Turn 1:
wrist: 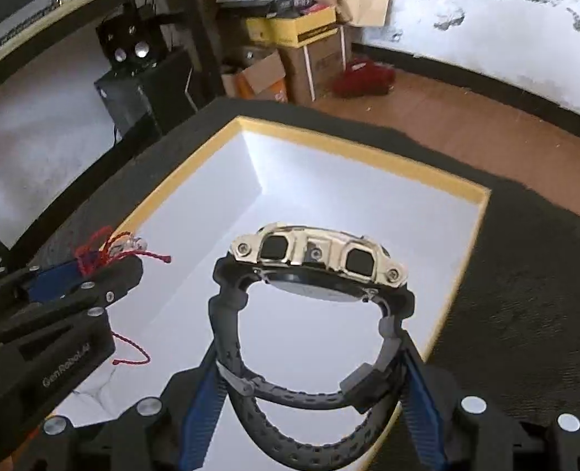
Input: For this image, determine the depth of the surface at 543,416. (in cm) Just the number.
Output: 19.2
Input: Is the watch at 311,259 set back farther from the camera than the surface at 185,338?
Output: No.
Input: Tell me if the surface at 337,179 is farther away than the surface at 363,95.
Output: No.
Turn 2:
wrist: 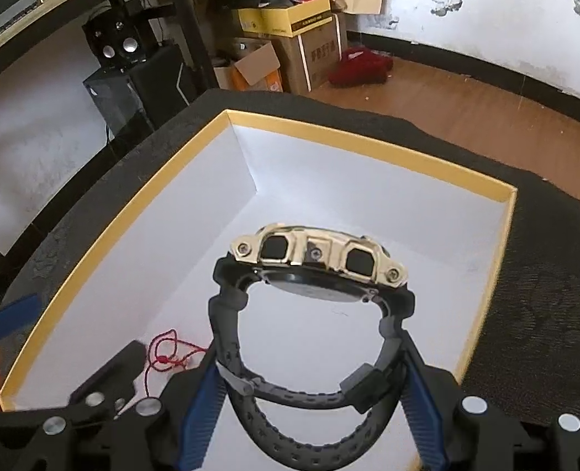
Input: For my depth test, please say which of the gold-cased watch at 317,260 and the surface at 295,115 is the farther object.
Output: surface at 295,115
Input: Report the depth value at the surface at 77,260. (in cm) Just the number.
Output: 37.0
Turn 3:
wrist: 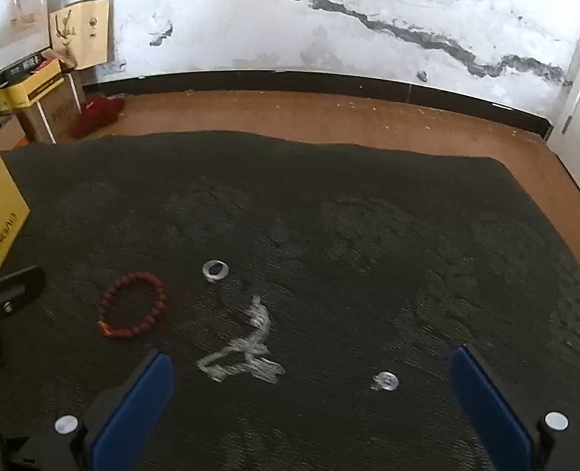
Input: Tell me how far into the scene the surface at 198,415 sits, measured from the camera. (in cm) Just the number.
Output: 20.8
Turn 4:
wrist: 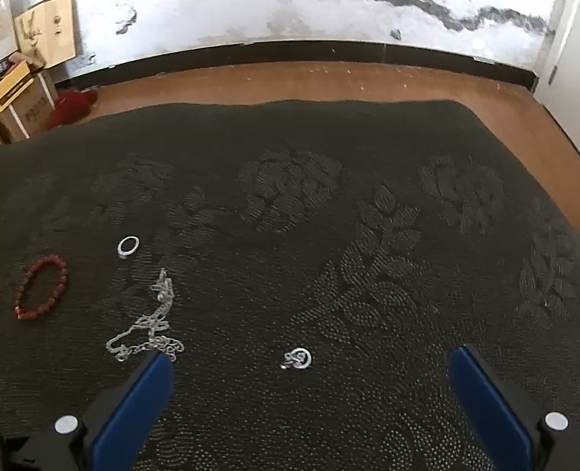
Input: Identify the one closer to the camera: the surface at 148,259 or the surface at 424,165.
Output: surface at 148,259
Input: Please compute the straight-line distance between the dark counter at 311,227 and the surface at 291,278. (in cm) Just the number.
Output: 4.8
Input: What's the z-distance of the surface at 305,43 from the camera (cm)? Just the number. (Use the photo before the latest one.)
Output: 132.6
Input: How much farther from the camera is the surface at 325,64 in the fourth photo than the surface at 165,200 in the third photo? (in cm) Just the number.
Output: 102.1
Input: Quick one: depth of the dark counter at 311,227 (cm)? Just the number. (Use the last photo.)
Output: 26.5
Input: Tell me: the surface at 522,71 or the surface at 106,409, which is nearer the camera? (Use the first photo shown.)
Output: surface at 106,409
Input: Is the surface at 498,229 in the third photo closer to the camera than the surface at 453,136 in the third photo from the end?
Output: Yes.
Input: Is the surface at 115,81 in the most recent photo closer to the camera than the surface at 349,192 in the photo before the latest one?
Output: No.
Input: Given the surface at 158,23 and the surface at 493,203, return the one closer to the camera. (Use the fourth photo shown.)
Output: surface at 493,203
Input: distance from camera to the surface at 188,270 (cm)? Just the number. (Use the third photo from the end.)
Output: 31.5
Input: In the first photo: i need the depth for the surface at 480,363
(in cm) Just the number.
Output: 23.7
